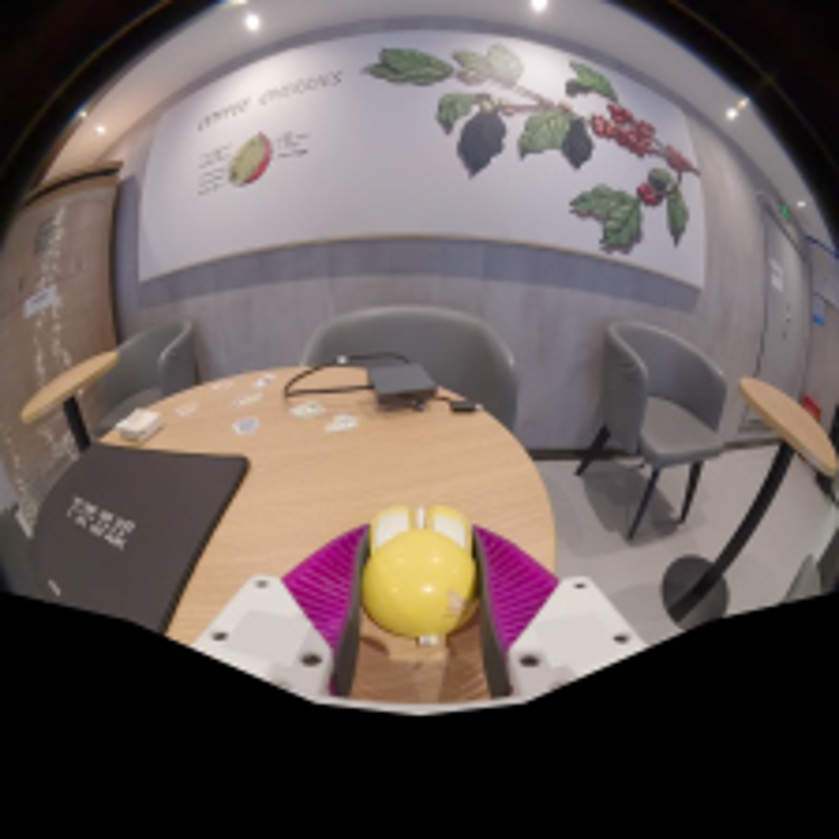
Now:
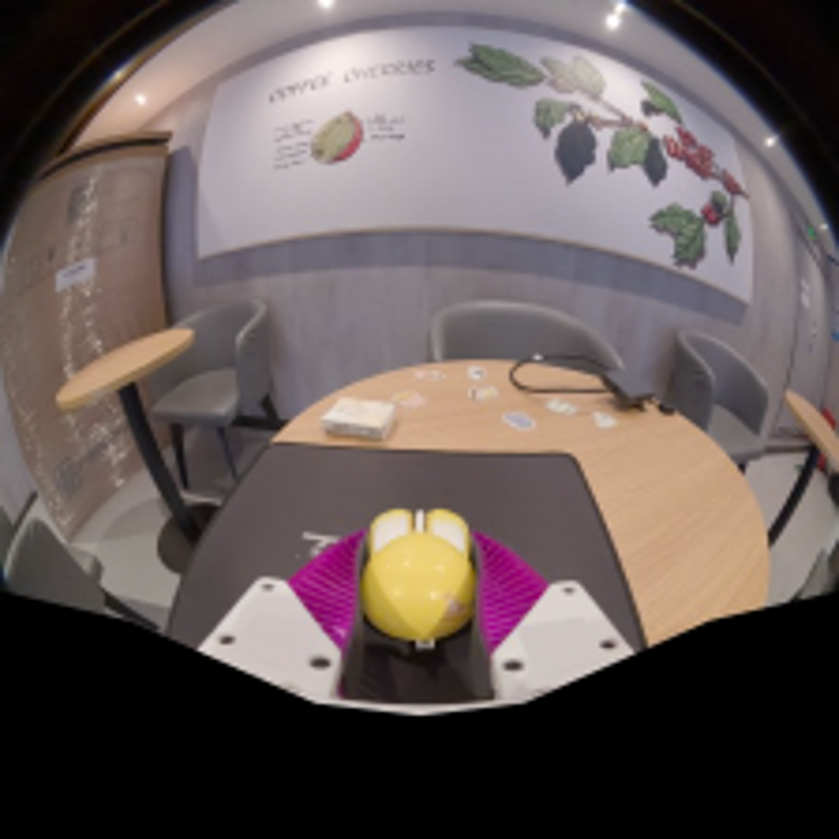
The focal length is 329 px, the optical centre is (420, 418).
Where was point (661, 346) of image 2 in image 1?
[591, 341]
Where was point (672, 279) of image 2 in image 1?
[601, 267]
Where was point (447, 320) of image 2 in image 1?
[329, 331]
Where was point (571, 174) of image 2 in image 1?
[474, 166]
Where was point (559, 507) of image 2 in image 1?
[188, 503]
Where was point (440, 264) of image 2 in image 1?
[342, 273]
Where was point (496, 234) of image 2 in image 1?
[396, 238]
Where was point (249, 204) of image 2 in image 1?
[178, 229]
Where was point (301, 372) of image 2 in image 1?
hidden
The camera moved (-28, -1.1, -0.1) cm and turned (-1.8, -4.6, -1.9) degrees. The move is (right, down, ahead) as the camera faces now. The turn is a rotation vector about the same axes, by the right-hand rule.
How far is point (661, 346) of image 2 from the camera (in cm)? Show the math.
Same point in image 1: (591, 341)
Lens distortion: too large to triangulate
Depth: about 126.7 cm
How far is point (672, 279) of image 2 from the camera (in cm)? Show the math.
Same point in image 1: (601, 267)
Lens distortion: too large to triangulate
Depth: about 107.1 cm
